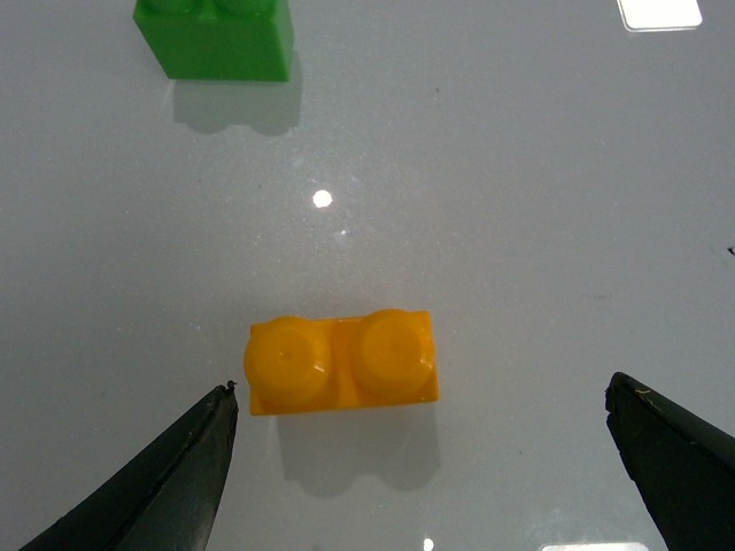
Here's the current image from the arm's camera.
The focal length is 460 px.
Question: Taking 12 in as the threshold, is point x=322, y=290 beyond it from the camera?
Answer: no

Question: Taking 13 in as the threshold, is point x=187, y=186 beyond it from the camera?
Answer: no

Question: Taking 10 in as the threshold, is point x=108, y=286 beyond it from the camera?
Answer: no

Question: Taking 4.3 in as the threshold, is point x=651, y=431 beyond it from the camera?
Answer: no

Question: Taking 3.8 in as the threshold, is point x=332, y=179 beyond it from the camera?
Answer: yes

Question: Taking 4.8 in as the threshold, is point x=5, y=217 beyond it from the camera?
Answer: yes

